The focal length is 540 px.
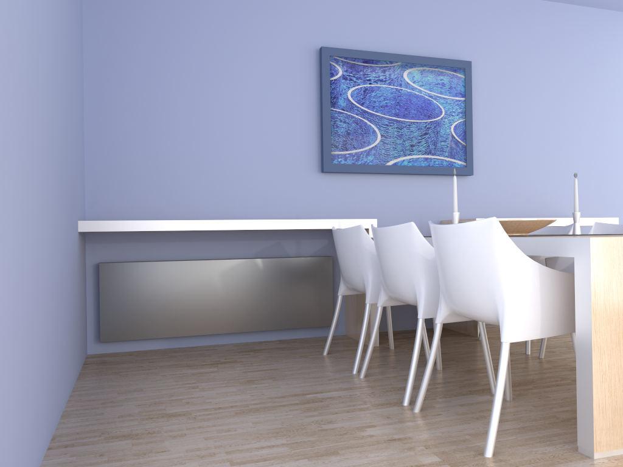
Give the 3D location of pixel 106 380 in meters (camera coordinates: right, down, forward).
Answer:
(-1.06, 0.76, 2.80)

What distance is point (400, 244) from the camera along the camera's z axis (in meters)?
2.44

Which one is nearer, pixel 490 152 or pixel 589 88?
pixel 490 152

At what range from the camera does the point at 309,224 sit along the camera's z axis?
3.42 m

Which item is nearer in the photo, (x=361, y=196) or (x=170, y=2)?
(x=170, y=2)

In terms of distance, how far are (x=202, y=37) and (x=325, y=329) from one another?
2226 millimetres

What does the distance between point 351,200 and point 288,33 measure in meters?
1.29

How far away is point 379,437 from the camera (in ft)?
6.43

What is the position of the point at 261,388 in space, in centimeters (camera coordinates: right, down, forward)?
(-24, 75, 261)

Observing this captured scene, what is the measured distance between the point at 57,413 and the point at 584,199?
4349 millimetres

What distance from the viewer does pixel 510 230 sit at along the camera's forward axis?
277 centimetres

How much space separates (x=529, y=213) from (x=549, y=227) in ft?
2.75

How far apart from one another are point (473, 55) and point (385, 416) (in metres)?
3.23

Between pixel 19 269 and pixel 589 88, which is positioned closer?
pixel 19 269

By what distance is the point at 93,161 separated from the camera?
3.46 m

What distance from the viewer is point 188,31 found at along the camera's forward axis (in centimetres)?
365

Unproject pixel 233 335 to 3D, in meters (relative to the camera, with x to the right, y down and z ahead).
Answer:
(-0.54, 0.71, 3.73)

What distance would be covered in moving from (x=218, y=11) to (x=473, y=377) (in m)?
2.87

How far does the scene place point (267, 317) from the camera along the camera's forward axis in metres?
3.72

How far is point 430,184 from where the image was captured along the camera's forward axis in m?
4.22

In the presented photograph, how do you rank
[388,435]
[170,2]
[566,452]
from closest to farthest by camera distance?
[566,452] → [388,435] → [170,2]

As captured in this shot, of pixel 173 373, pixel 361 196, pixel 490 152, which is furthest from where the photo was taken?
pixel 490 152

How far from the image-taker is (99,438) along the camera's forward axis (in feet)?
6.55
